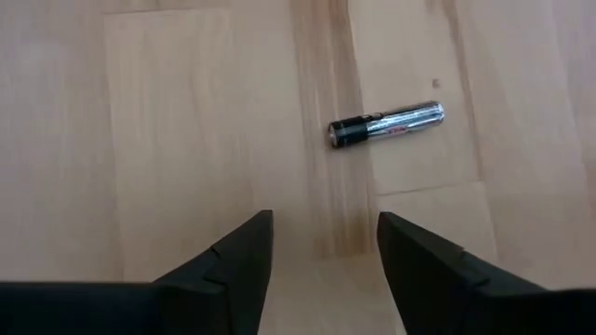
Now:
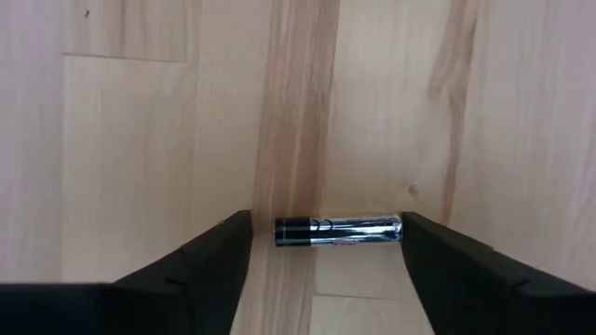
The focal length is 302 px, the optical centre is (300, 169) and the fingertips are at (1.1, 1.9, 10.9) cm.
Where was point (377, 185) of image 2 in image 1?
[407, 83]
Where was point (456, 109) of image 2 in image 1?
[450, 15]
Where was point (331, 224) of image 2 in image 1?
[381, 115]
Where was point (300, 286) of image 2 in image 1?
[362, 188]
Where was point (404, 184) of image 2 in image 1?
[428, 80]
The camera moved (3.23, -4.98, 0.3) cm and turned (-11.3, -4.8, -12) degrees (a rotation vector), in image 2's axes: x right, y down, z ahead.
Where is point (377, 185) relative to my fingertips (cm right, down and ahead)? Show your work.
In image 1: (407, 83)
Lens distortion: small
Without the rotation = (407, 83) rotated by (11.3, 4.8, 12) degrees = (470, 40)
Disparity in y = 40 - 185 = -145 px
Pixels from centre = 40 - 169 = -129 px
Depth = (focal length · move down - pixels from centre · move ahead) / disparity = (302 · (-4.98) - (-129) · 0.3) / (-145) = (-1503.96 - (-38.7)) / (-145) = -1465.26 / (-145) = 10.1 cm
Right of the camera = (x - centre x) · depth / focal length = (377 - 300) · 10.1 / 302 = 2.6 cm
Down from the camera = (y - centre y) · depth / focal length = (185 - 169) · 10.1 / 302 = 0.5 cm
From the fingertips = (right, down, depth) - fingertips = (2.6, 0.5, 10.1) - (1.1, 1.9, 10.9) = (1.5, -1.4, -0.8) cm
Would the fingertips close on that exact spot? maybe
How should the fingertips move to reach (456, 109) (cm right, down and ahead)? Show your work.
In image 1: (450, 15)
Lens distortion: small
Without the rotation = (450, 15) rotated by (11.3, 4.8, 12) degrees = (547, -35)
Disparity in y = -35 - 109 = -144 px
Pixels from centre = -35 - 169 = -204 px
Depth = (focal length · move down - pixels from centre · move ahead) / disparity = (302 · (-4.98) - (-204) · 0.3) / (-144) = (-1503.96 - (-61.2)) / (-144) = -1442.76 / (-144) = 10.0 cm
Right of the camera = (x - centre x) · depth / focal length = (456 - 300) · 10.0 / 302 = 5.2 cm
Down from the camera = (y - centre y) · depth / focal length = (109 - 169) · 10.0 / 302 = -2.0 cm
From the fingertips = (right, down, depth) - fingertips = (5.2, -2.0, 10.0) - (1.1, 1.9, 10.9) = (4.1, -3.9, -0.9) cm
Would the fingertips close on that exact spot? no
